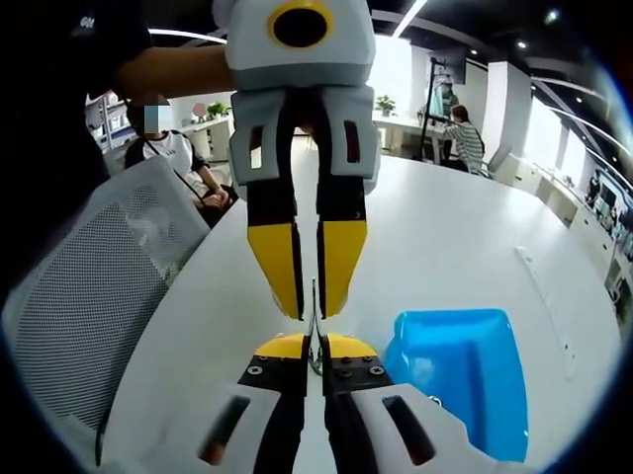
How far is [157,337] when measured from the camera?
0.162m

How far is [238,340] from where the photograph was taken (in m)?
0.176

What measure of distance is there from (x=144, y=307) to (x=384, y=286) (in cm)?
31.2

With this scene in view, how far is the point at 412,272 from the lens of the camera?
0.247 meters

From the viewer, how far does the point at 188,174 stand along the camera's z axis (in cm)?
79.1

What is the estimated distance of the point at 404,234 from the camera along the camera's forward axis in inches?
12.15

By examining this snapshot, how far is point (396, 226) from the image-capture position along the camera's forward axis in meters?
0.324

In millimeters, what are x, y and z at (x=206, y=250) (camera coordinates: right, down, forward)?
(-163, 13, 276)

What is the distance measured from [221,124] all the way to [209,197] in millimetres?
2714

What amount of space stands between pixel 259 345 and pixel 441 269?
244 millimetres

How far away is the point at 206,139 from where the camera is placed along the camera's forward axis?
9.618 ft

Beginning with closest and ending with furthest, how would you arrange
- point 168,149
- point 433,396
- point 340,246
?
point 340,246, point 433,396, point 168,149

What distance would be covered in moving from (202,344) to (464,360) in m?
0.263

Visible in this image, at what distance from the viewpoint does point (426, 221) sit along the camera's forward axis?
338 millimetres

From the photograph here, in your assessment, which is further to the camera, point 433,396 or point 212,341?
point 212,341

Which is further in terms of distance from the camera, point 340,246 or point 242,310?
point 242,310

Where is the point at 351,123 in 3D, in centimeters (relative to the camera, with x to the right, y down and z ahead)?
(1.8, -6.2, 9.7)
